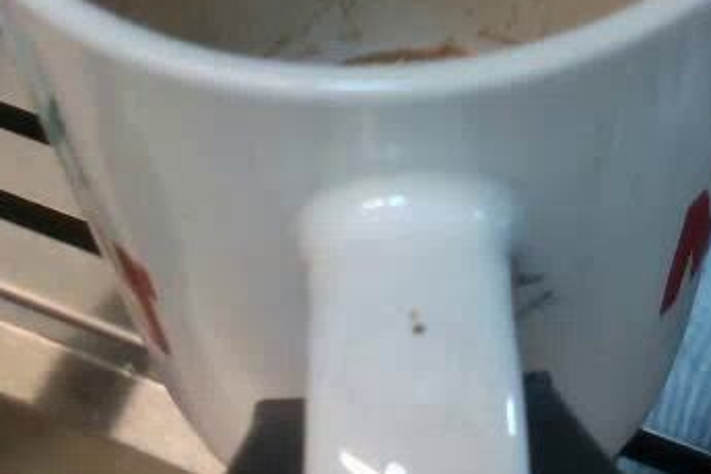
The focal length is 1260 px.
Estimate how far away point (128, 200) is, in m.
0.117
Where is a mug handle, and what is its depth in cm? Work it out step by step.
Position in the image: (417, 472)
Opposite edges: (308, 423), (524, 420)
Span in the image = sqrt((524 - 308)**2 + (423 - 420)**2) = 216 px
True span ~ 1.5 cm
Depth = focal length * true span / span in the image = 1260 * 1.5 / 216 = 8.8 cm
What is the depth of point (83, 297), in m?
0.204
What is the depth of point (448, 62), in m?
0.094
